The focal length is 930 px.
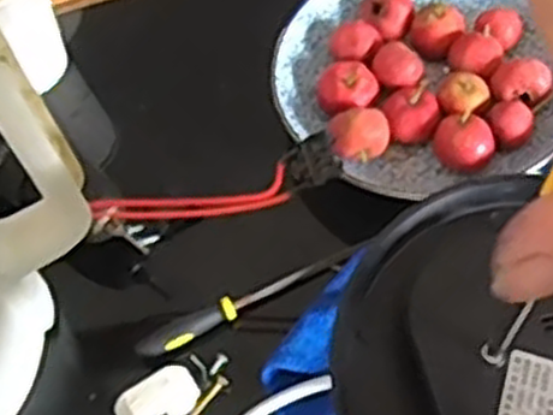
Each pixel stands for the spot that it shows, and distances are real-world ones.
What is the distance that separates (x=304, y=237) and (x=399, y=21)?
139 millimetres

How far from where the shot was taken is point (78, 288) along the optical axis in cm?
54.6

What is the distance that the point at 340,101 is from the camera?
1.676 ft

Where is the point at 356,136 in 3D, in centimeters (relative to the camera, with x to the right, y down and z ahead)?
(4.3, -3.8, 49.5)

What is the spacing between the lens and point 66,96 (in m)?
0.611

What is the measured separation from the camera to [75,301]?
21.50 inches

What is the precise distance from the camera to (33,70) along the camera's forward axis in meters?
0.581

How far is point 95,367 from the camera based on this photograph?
0.557 metres

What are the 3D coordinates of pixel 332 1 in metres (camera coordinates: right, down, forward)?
(0.034, -0.125, 0.557)

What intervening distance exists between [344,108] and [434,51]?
7.0 centimetres

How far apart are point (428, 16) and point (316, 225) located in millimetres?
139

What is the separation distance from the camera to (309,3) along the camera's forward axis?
1.804ft

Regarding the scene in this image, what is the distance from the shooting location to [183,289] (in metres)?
0.535

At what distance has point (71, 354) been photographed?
20.98 inches

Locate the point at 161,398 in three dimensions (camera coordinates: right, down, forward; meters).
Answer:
(-0.054, 0.091, 0.462)
